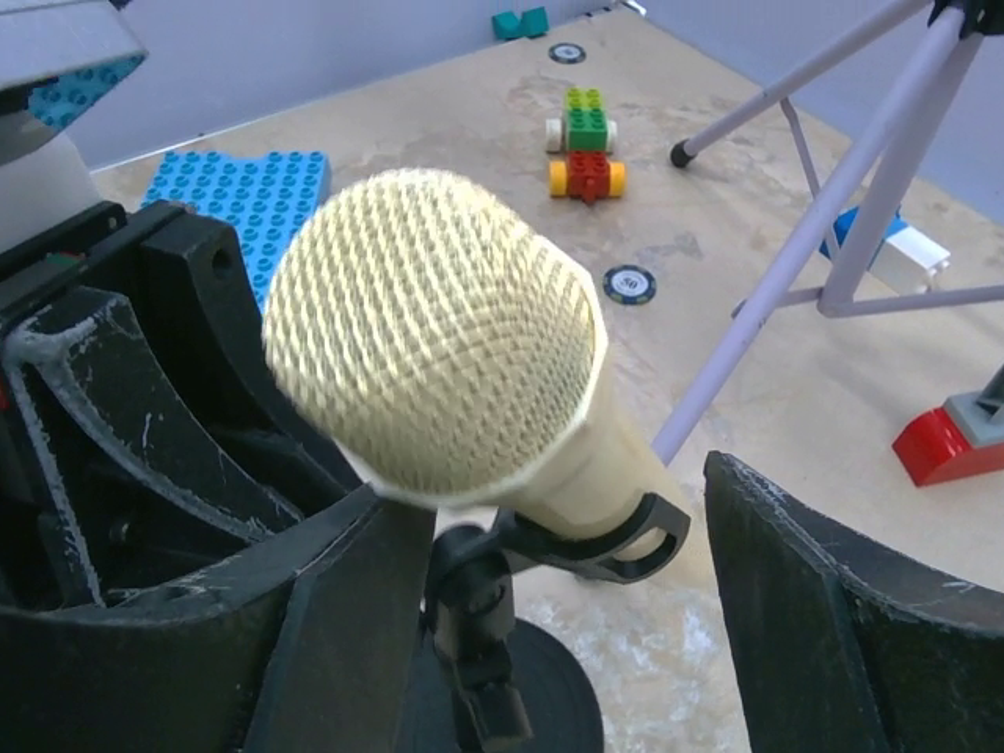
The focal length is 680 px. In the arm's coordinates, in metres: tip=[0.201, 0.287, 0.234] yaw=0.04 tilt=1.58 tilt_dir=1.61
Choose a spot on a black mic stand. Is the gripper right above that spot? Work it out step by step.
Black mic stand: at (466, 611)
Spot straight below the gripper: below the image
Gap right in the image ~ -0.023 m
Gap up in the image ~ -0.013 m (as if seen from straight overhead; perspective puts the point's pixel above the landing spot)
Image right, in the arm's axes = (cos(yaw), sin(yaw)) = (cos(0.04), sin(0.04)) = (0.999, 0.040)
Image up, in the arm's axes = (-sin(yaw), cos(yaw)) = (-0.040, 0.999)
Move = gap right * image right + gap up * image up = -0.023 * (0.999, 0.040) + (-0.013) * (-0.040, 0.999) = (-0.022, -0.014) m
Target = tip + move = (0.201, 0.287) + (-0.022, -0.014) = (0.179, 0.273) m
Distance to move = sqrt((-0.022)**2 + (-0.014)**2) = 0.026 m
Lined up (within 0.02 m)? 0.026 >= 0.02, so no
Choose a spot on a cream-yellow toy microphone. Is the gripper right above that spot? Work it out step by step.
Cream-yellow toy microphone: at (435, 336)
Spot straight below the gripper: below the image
Gap right in the image ~ -0.019 m
Gap up in the image ~ -0.021 m (as if seen from straight overhead; perspective puts the point's pixel above the landing spot)
Image right, in the arm's axes = (cos(yaw), sin(yaw)) = (cos(0.04), sin(0.04)) = (0.999, 0.040)
Image up, in the arm's axes = (-sin(yaw), cos(yaw)) = (-0.040, 0.999)
Move = gap right * image right + gap up * image up = -0.019 * (0.999, 0.040) + (-0.021) * (-0.040, 0.999) = (-0.018, -0.022) m
Target = tip + move = (0.201, 0.287) + (-0.018, -0.022) = (0.183, 0.265) m
Distance to move = sqrt((-0.018)**2 + (-0.022)**2) = 0.028 m
Lined up (within 0.02 m)? 0.028 >= 0.02, so no
